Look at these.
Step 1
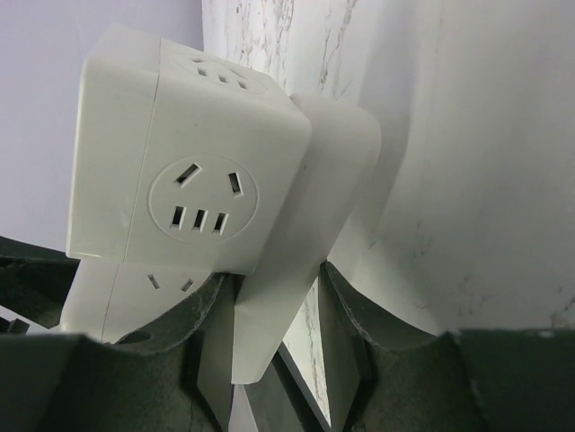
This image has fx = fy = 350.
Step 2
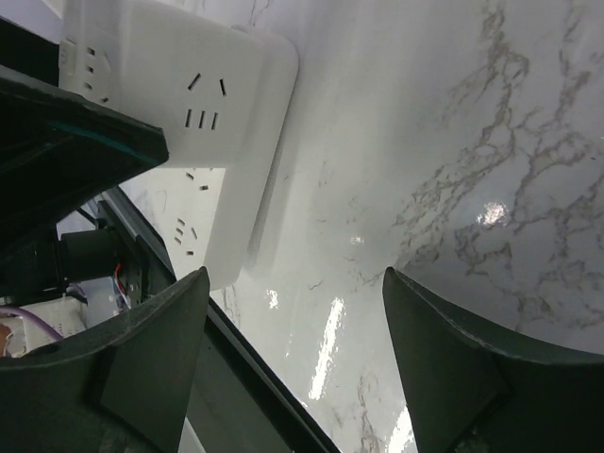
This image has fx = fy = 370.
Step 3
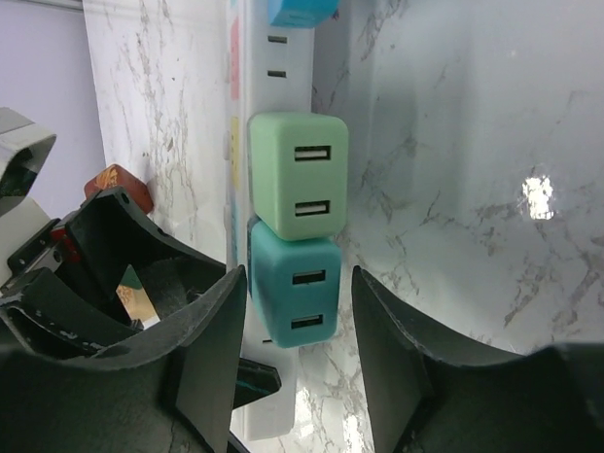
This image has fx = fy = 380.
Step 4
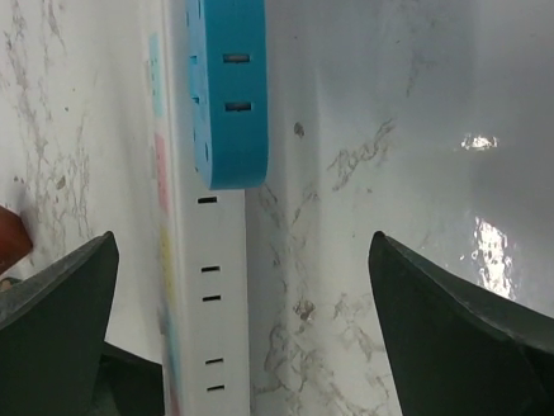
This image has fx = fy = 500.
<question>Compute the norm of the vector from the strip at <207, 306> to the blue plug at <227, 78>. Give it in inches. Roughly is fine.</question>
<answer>It's about 4 inches.</answer>
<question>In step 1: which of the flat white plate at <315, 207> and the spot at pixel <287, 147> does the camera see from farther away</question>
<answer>The flat white plate at <315, 207> is further away.</answer>
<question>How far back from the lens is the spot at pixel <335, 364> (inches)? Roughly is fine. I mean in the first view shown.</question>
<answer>It's 4 inches away.</answer>
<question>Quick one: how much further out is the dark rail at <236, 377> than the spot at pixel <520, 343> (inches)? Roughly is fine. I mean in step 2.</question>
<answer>Depth difference is 8 inches.</answer>
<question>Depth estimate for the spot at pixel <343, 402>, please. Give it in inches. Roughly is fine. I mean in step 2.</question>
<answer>Roughly 8 inches.</answer>
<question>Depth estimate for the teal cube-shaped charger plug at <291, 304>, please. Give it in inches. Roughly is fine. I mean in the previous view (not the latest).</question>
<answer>The depth is 5 inches.</answer>
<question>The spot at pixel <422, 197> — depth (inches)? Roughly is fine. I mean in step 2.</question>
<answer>It's about 6 inches away.</answer>
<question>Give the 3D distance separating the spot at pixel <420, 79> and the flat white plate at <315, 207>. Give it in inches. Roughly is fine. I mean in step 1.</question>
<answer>~2 inches</answer>
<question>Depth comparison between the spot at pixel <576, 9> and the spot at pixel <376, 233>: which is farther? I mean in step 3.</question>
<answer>Farther: the spot at pixel <376, 233></answer>
